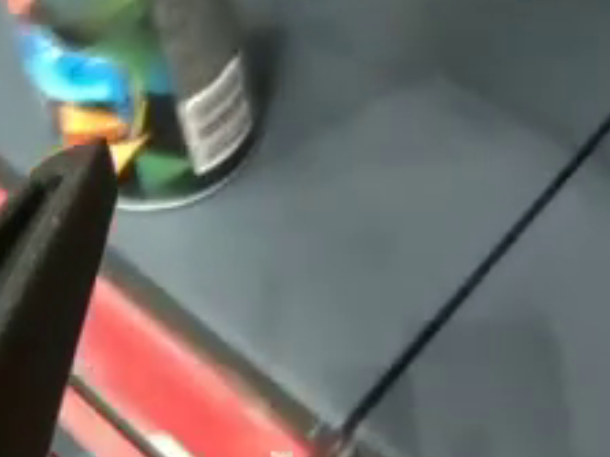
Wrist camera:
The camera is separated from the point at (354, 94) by 314 millimetres.
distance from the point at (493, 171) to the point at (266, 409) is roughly 106 millimetres
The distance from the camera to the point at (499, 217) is 281 millimetres.
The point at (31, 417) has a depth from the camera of 97 millimetres.
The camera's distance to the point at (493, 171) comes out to 291 millimetres.
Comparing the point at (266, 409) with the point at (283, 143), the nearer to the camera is the point at (266, 409).
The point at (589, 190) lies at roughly 283 millimetres from the camera.
